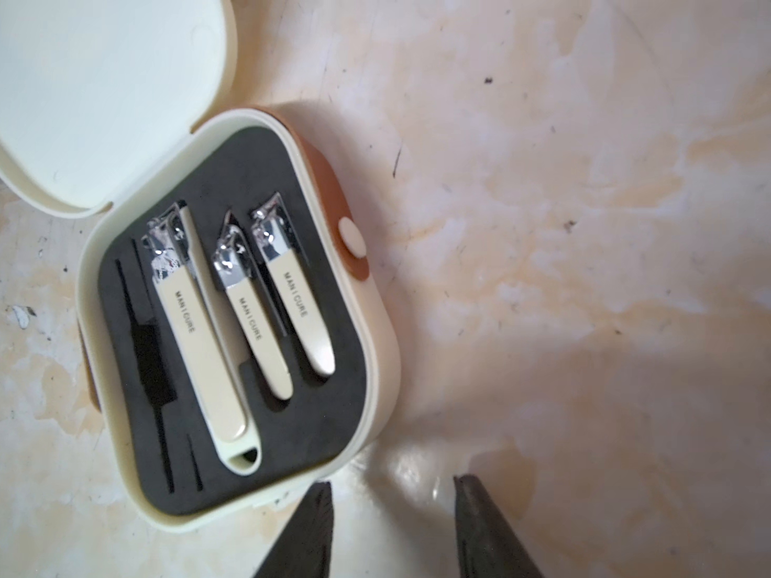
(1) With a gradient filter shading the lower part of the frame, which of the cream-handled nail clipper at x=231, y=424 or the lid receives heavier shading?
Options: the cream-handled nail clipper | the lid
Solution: the cream-handled nail clipper
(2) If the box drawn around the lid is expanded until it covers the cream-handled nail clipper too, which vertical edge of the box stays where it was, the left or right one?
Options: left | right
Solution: left
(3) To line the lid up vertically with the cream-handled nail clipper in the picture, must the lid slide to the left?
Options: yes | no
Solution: no
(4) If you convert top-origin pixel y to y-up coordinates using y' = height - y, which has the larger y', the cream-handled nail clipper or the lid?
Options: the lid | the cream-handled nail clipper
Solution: the lid
